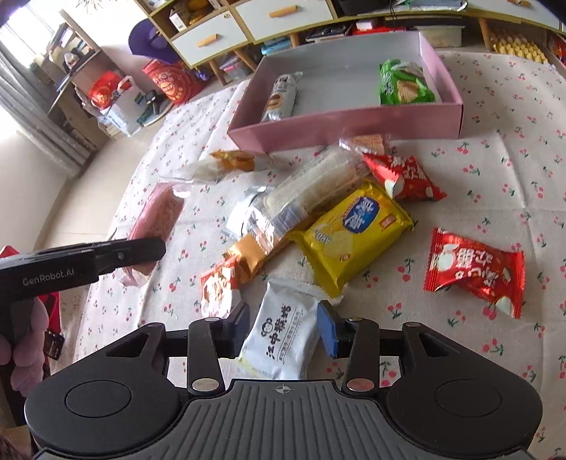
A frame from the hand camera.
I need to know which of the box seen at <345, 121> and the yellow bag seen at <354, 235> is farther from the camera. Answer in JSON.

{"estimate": "box"}

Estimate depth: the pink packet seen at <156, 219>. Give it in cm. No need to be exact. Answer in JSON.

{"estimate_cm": 17}

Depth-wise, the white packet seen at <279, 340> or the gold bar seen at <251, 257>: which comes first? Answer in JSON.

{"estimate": "white packet"}

